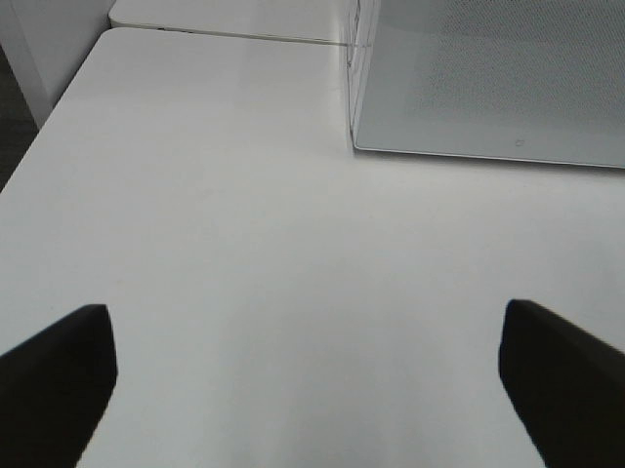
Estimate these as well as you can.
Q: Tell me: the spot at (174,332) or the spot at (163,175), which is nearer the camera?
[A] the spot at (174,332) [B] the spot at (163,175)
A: [A]
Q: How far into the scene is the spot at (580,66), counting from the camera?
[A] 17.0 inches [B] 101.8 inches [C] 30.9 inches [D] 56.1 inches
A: [A]
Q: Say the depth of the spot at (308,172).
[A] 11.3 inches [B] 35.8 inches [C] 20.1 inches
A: [C]
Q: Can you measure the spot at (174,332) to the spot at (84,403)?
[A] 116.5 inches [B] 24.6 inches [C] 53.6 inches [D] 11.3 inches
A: [D]
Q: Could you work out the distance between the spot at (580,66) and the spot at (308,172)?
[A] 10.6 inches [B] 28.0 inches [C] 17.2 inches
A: [A]
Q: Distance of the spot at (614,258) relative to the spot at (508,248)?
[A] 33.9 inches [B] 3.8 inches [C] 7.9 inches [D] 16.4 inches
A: [B]
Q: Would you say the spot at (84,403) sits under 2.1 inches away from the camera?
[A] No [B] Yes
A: [A]
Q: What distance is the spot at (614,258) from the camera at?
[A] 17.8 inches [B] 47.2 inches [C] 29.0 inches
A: [A]
